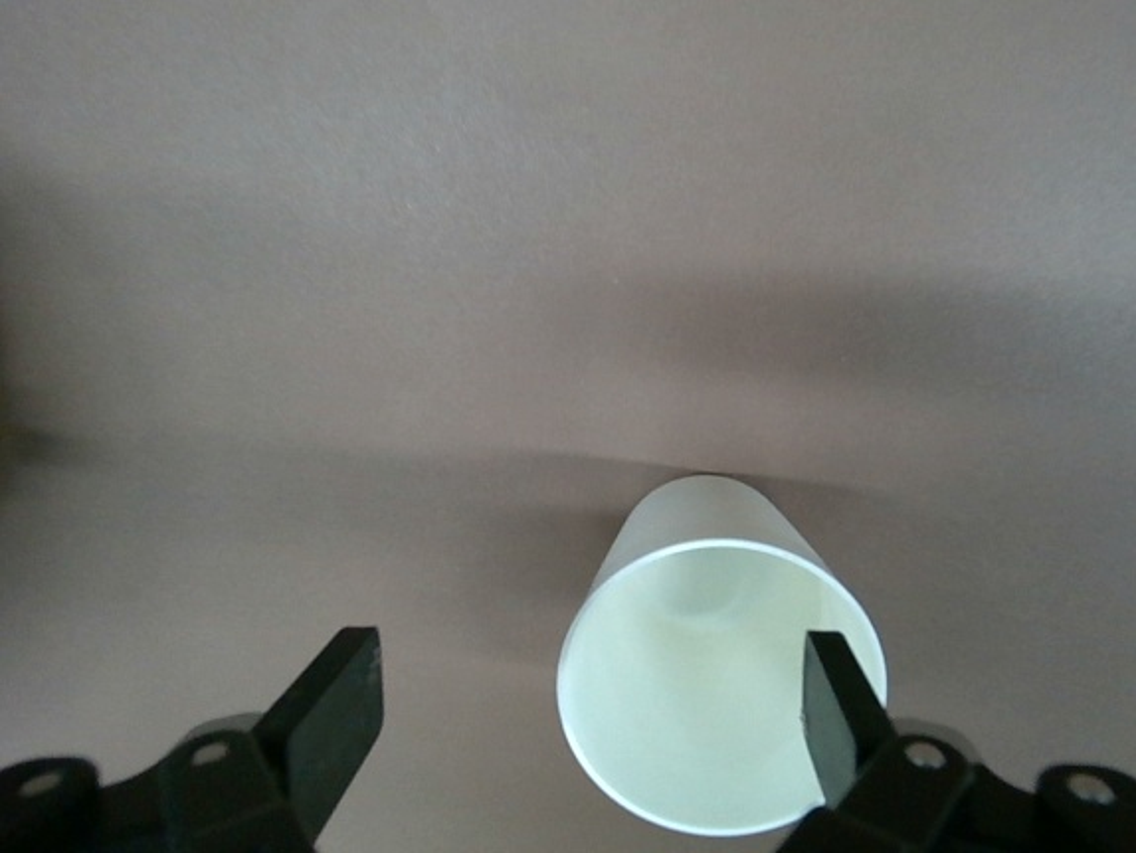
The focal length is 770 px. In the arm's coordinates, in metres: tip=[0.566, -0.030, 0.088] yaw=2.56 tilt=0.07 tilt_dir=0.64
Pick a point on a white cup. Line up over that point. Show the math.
White cup: pixel (697, 735)
Going straight down, the gripper lands at: (616, 528)
Offset right in the picture ≈ 0.024 m
Offset up in the picture ≈ -0.038 m
Picture right, in the arm's axes = (cos(yaw), sin(yaw)) = (cos(2.56), sin(2.56)) = (-0.836, 0.549)
Picture up, in the arm's axes = (-sin(yaw), cos(yaw)) = (-0.549, -0.836)
Move = offset right · picture right + offset up · picture up = 0.024 · (-0.836, 0.549) + (-0.038) · (-0.549, -0.836) = (0.001, 0.045) m
Goal = tip + move = (0.566, -0.030) + (0.001, 0.045) = (0.567, 0.015) m
Length of the move = √(0.001² + 0.045²) = 0.045 m
Lined up already (within 0.02 m)? 0.045 ≥ 0.02, so no
